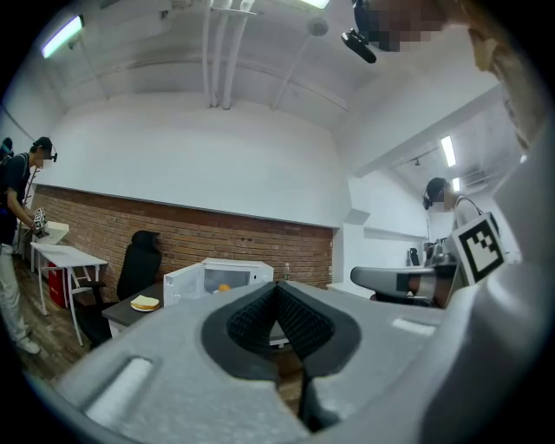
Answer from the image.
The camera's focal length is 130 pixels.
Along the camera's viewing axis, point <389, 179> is 2.35 m out.
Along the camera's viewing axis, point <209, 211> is 1.17 m out.
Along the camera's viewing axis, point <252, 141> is 1.37 m out.
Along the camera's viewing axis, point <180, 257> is 1.05 m out.
